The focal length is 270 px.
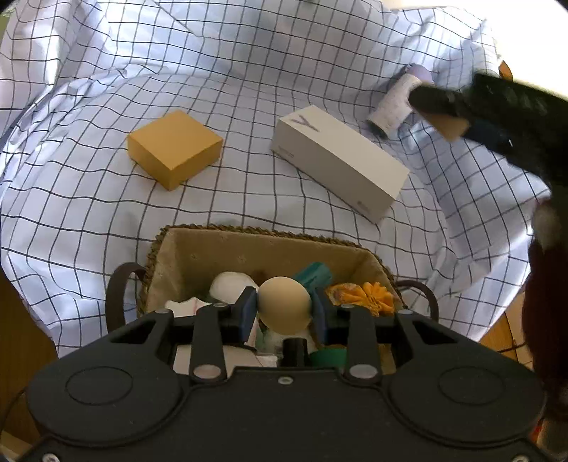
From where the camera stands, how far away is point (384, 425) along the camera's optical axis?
41 mm

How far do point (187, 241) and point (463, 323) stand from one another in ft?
1.390

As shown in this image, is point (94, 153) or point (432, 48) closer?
point (94, 153)

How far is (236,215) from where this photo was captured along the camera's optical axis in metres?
0.265

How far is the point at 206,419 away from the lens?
43 millimetres

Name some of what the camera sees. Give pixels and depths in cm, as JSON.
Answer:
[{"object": "beige ball", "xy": [284, 306], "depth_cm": 12.7}, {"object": "long white box", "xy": [341, 160], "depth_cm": 30.7}, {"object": "white ball", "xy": [231, 284], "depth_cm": 22.8}, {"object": "checked cloth", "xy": [249, 89], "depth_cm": 45.1}, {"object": "white tube", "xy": [394, 103], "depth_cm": 44.2}, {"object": "tan box", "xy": [174, 149], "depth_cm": 26.0}]

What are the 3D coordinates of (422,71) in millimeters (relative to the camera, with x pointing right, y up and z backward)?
(282, 334, -424)

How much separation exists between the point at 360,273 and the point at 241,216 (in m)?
0.145

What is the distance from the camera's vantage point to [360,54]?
43.6 cm

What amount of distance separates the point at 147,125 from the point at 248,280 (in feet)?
0.714

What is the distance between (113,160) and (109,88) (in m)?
0.194

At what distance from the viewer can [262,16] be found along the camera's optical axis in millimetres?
371

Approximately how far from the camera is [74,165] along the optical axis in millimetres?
238

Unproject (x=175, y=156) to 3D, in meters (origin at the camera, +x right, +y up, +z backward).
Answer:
(-0.118, 0.080, -0.257)

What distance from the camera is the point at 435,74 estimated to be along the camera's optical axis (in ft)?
1.498

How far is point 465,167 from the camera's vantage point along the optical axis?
1.187 ft

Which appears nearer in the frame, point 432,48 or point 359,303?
point 359,303

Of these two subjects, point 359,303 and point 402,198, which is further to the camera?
point 402,198
